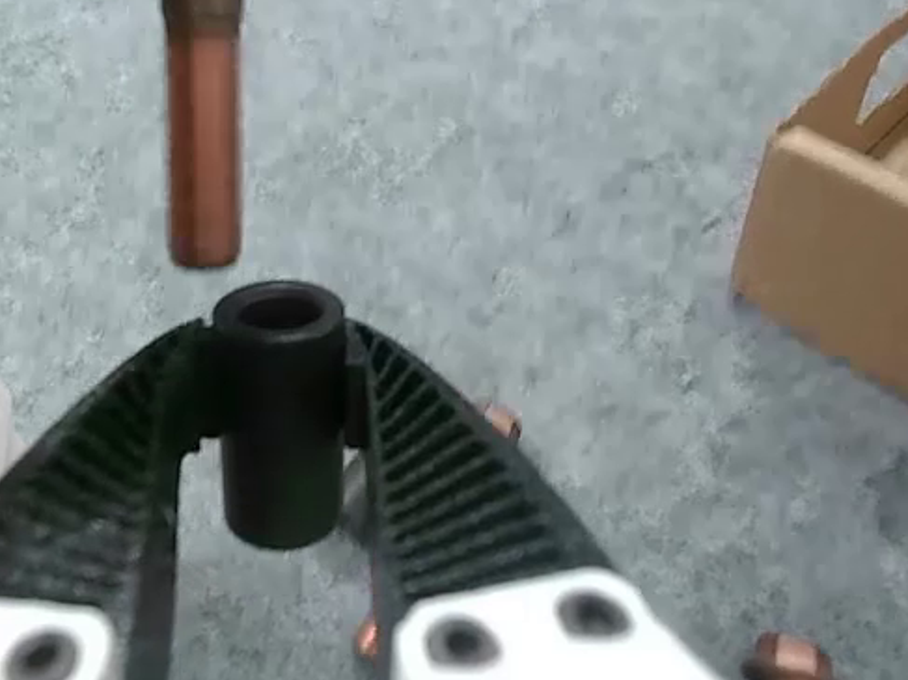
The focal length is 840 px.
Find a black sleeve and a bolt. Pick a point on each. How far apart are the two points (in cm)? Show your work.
Black sleeve: at (280, 416), depth ~ 12.4 cm
Bolt: at (202, 105), depth ~ 10.5 cm
Difference across the image ~ 4.4 cm
Depth difference = 12.4 - 10.5 = 1.9 cm
Total distance = sqrt(difference across the image**2 + depth difference**2) = sqrt(4.4**2 + 1.9**2) = 4.8 cm
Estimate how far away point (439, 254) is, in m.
0.284
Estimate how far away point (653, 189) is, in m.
0.282
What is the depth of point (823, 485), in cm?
21.1
